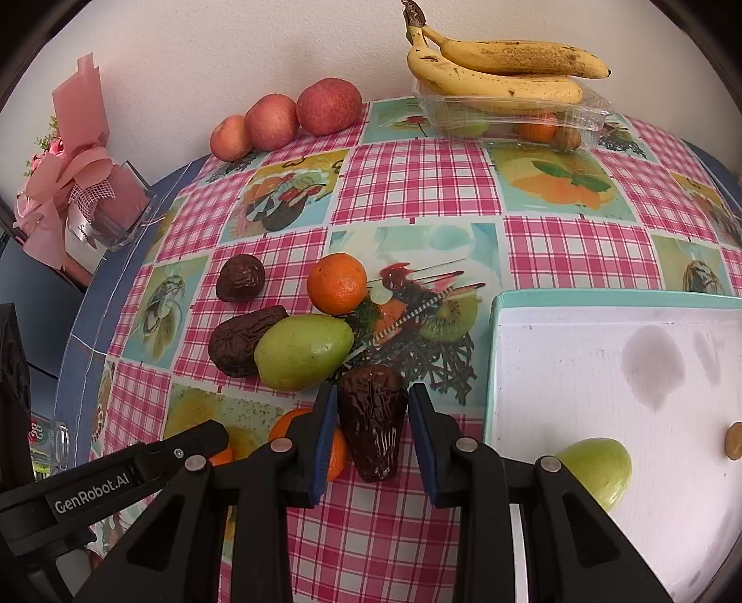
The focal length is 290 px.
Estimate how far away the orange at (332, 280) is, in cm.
15.5
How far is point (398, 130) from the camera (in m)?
0.244
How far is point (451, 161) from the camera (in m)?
0.194
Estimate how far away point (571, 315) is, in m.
0.117
